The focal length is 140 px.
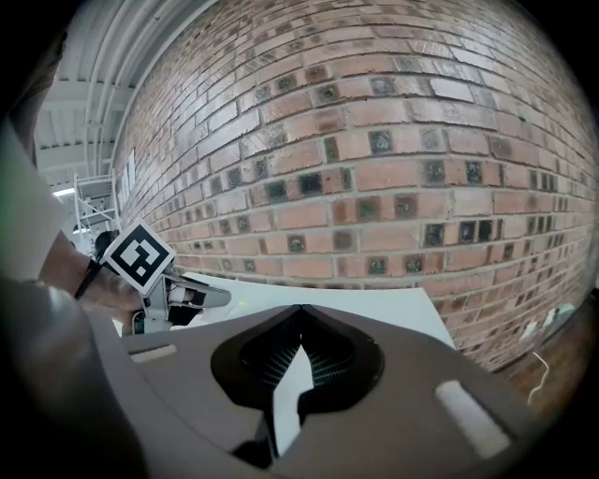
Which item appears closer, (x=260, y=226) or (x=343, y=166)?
(x=343, y=166)

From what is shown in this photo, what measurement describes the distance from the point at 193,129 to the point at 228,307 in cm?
54.0

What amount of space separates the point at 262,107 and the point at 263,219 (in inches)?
10.38

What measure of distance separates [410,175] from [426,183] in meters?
0.035

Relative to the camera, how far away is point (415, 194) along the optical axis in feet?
0.688

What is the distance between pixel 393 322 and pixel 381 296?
0.070 m

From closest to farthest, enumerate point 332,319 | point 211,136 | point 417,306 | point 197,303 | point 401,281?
point 332,319
point 197,303
point 417,306
point 401,281
point 211,136

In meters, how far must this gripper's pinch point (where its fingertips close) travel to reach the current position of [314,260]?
0.205

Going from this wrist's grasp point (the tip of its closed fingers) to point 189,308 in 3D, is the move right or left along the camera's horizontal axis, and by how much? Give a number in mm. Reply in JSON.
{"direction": "left", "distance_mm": 156}

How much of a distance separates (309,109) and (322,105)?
2.7 cm

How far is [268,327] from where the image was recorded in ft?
0.217

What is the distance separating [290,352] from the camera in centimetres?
8.5

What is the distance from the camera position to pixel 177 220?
0.457m

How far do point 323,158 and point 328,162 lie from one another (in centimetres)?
1.2

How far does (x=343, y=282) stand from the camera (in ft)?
0.985

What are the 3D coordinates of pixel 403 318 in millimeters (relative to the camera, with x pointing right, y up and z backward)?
(166, -133, -181)

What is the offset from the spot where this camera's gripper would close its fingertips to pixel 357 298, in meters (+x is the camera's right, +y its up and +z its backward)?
(0.119, -0.071, -0.150)

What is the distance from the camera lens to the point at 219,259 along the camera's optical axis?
1.375 feet

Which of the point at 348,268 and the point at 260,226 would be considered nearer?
the point at 348,268

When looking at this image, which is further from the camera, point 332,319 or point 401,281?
point 401,281

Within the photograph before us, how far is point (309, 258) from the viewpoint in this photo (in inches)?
12.27

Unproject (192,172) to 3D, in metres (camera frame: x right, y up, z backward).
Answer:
(-0.350, 0.205, -0.365)

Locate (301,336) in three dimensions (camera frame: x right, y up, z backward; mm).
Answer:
(0, -78, -97)

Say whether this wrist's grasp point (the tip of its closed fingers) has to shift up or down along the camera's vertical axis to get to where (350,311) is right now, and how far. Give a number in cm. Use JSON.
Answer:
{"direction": "down", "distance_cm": 8.1}

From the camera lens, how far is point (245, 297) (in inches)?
12.59

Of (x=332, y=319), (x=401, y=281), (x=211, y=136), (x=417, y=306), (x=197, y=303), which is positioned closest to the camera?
(x=332, y=319)

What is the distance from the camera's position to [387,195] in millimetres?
228
